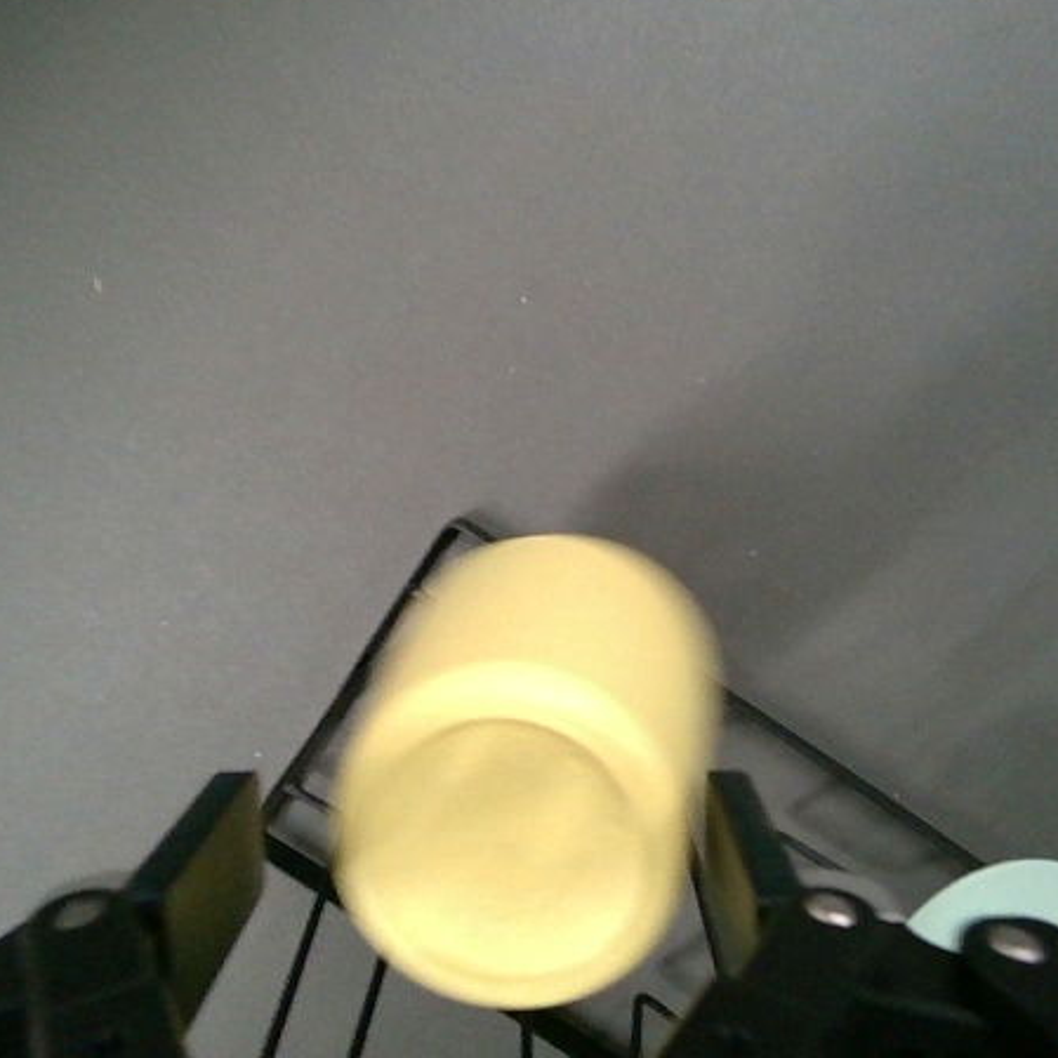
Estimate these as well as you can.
Question: will need to grip the yellow cup at x=524, y=762, how wide is it
In inches, please. Answer in a sentence.
Answer: That'd be about 2.3 inches.

Question: Can u tell how long the yellow cup at x=524, y=762 is
In inches, please. Tell me briefly.
Answer: close to 3.4 inches

Question: I want to know how far the yellow cup at x=524, y=762 is from the camera. In inches, please. Answer in a sentence.
Answer: The yellow cup at x=524, y=762 sits about 5.7 inches away.

